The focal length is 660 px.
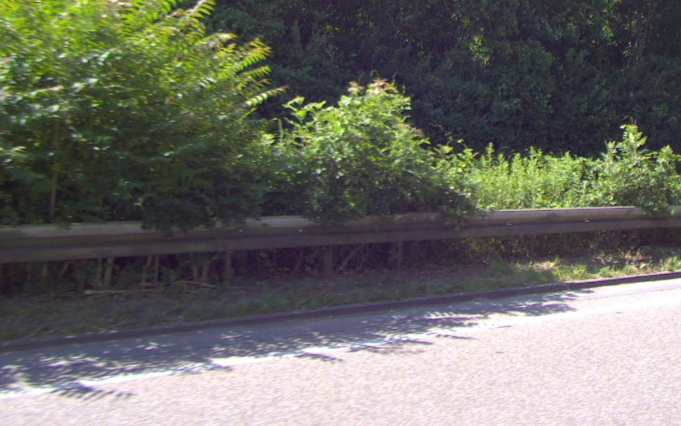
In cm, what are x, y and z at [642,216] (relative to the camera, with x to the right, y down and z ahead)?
(428, 6, 899)

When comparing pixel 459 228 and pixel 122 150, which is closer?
pixel 122 150

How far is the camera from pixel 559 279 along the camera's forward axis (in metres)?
7.61

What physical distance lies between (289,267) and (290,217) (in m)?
0.78

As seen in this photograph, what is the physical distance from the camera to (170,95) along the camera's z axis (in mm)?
7022

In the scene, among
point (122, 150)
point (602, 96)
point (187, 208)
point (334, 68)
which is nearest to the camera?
point (122, 150)

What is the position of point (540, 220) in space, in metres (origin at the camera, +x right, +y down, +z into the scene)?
(2.54, 0.09, 8.20)

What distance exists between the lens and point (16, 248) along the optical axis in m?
5.80

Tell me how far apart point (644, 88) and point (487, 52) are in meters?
8.70

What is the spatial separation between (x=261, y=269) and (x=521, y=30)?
91.4ft

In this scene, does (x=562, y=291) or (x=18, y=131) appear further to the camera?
(x=562, y=291)

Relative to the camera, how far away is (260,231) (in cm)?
665

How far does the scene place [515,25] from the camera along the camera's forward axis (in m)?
28.6

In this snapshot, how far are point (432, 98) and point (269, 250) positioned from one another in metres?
20.4

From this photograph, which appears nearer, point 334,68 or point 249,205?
point 249,205

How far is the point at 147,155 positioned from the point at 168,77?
3.04 feet

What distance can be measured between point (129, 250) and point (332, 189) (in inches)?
81.2

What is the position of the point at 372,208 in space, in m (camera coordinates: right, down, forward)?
(0.36, -0.04, 7.04)

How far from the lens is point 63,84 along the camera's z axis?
6100mm

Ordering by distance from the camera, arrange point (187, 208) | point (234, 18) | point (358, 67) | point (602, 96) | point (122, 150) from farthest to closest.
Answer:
point (602, 96)
point (358, 67)
point (234, 18)
point (187, 208)
point (122, 150)

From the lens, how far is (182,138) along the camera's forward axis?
6.29 metres

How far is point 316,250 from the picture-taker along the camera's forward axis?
716cm

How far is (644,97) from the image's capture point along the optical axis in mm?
31446
